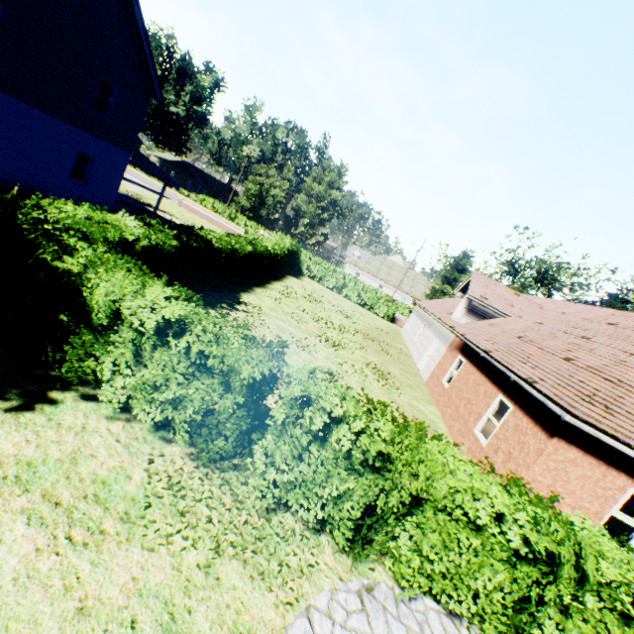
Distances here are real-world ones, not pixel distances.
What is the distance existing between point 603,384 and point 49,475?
1172 cm

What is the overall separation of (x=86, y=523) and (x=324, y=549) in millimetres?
3365

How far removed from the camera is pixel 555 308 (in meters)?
17.6

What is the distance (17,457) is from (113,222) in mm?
6129

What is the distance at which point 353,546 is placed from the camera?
5172mm

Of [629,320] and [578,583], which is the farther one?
[629,320]

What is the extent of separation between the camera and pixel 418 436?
5371 millimetres

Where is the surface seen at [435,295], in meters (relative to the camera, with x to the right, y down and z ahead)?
(12.44, -2.24, 33.31)

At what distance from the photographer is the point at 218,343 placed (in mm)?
5121

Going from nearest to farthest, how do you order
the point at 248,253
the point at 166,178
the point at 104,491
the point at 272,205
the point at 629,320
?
the point at 104,491, the point at 629,320, the point at 248,253, the point at 166,178, the point at 272,205

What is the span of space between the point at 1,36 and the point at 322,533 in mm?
18064

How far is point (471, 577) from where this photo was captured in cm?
480

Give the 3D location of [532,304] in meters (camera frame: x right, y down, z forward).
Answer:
(12.67, -0.73, 18.64)

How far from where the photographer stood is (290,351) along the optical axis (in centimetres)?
1232

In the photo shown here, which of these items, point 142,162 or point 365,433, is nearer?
point 365,433

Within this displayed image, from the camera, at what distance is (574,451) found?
25.3 feet

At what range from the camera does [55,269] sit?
207 inches

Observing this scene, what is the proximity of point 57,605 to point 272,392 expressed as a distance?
3.30 m

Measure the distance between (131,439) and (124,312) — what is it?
2.06 metres

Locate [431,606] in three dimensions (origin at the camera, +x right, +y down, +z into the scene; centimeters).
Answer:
(182, 460, 504)

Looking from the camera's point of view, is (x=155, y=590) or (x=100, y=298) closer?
(x=155, y=590)

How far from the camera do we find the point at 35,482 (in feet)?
12.8

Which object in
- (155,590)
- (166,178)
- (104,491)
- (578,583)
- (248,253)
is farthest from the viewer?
(166,178)
